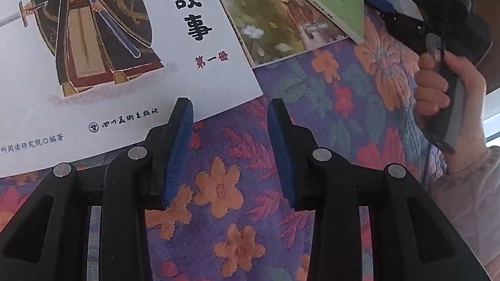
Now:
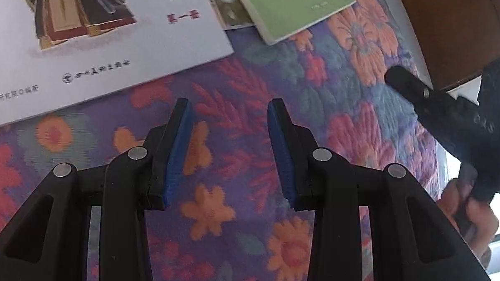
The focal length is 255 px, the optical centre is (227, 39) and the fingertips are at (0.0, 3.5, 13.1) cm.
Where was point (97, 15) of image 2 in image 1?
[122, 59]
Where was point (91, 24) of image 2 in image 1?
[116, 70]
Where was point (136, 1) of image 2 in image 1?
[162, 43]
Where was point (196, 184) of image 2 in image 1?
[228, 225]
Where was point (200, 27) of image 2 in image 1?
[229, 69]
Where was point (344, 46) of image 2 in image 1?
[369, 72]
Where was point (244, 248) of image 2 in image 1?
out of view
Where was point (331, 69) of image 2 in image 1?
[357, 98]
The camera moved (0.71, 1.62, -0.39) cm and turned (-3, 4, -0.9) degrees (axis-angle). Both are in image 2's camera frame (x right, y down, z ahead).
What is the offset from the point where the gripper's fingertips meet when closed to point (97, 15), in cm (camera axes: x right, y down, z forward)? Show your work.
In image 1: (122, 59)
Lens distortion: too large to triangulate
Estimated depth ≈ 12.5 cm
Right of the camera ≈ -7.0 cm
Down from the camera ≈ -1.3 cm
From the fingertips = (right, down, depth) - fingertips = (-7.0, -1.3, 12.5) - (0.0, 3.5, 13.1) = (-7.0, -4.8, -0.6) cm
Between the fingers? no
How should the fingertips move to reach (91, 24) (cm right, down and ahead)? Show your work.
In image 1: (116, 70)
Lens distortion: too large to triangulate
Estimated depth ≈ 12.1 cm
Right of the camera ≈ -7.2 cm
Down from the camera ≈ -0.8 cm
From the fingertips = (right, down, depth) - fingertips = (-7.2, -0.8, 12.1) - (0.0, 3.5, 13.1) = (-7.2, -4.3, -1.0) cm
Between the fingers? no
